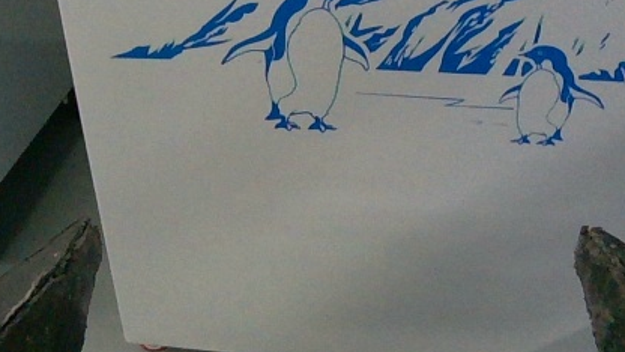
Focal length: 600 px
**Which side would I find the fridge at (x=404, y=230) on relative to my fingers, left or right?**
Right.

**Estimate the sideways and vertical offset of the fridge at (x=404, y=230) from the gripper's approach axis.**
93mm right; 261mm down.

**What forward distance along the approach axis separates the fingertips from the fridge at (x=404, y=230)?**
308mm.

